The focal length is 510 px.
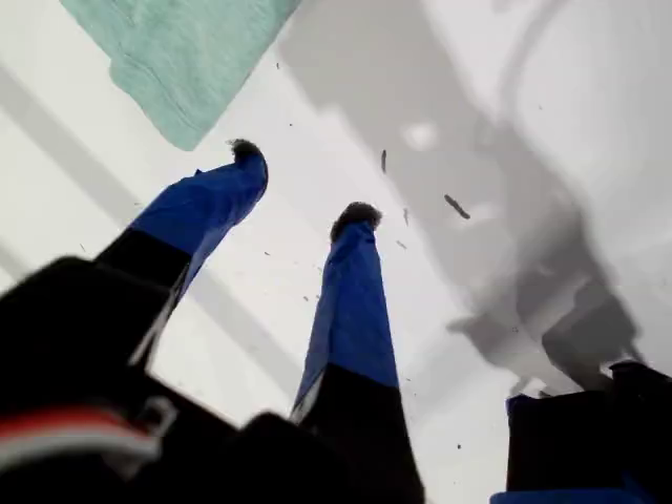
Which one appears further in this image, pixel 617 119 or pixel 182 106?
pixel 182 106

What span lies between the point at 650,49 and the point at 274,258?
19.2cm

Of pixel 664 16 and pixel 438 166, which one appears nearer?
pixel 664 16

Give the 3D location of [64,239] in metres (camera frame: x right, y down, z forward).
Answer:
(-0.185, -0.008, 0.359)

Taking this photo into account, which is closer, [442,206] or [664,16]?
[664,16]

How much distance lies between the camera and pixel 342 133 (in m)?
0.23

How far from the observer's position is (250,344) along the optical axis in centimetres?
33.9

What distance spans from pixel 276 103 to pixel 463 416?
20.0cm

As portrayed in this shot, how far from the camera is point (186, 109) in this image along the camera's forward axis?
9.84 inches

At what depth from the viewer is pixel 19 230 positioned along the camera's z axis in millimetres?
374

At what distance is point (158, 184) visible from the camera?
293 millimetres

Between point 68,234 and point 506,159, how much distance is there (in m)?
0.29

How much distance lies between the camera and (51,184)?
330 millimetres

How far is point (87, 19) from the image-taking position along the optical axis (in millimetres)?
247

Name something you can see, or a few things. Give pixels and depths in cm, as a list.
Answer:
- t-shirt [177,53]: 23.4 cm

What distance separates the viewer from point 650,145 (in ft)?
0.59

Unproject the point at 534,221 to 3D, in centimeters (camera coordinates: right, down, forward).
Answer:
(8.3, -1.3, 21.3)

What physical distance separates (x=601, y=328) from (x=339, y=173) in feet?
0.44
